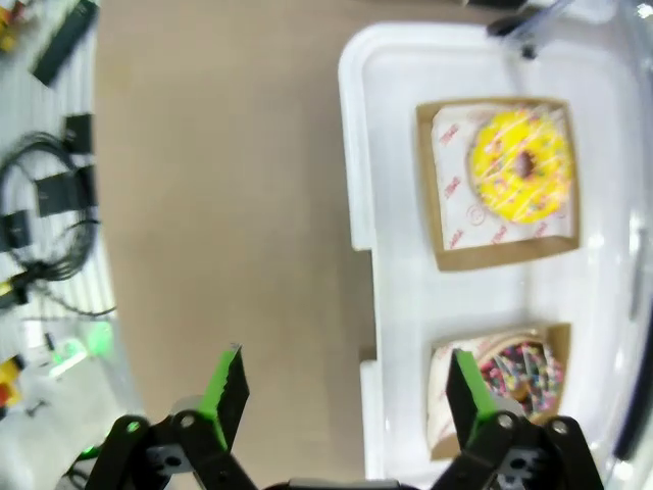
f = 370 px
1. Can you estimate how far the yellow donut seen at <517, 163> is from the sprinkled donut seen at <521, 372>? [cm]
~17.9 cm
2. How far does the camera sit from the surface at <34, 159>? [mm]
Looks like 436 mm.
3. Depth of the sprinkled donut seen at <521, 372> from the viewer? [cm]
28.4 cm or so.
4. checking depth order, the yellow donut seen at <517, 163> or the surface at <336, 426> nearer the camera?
Should be the yellow donut seen at <517, 163>.
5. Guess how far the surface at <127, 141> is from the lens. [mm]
About 299 mm from the camera.
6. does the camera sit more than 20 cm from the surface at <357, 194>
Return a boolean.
true
